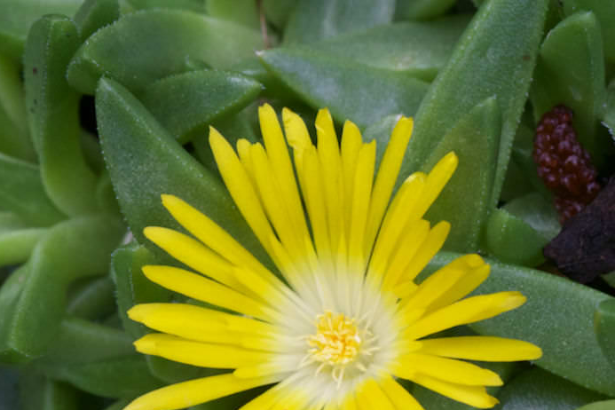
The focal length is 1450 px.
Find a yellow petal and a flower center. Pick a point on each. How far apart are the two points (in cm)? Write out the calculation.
Yellow petal: pixel (283, 168), depth ≈ 14.6 cm
Flower center: pixel (338, 343), depth ≈ 15.6 cm
Difference across the image ≈ 1.9 cm
Depth difference = 15.6 - 14.6 = 1.0 cm
Total distance = sqrt(difference across the image^2 + depth difference^2) = sqrt(1.9^2 + 1.0^2) = 2.1 cm
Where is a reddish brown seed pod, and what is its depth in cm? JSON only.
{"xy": [563, 162], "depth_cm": 15.7}
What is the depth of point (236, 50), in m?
0.174
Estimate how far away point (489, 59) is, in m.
0.152
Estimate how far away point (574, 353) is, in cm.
15.0
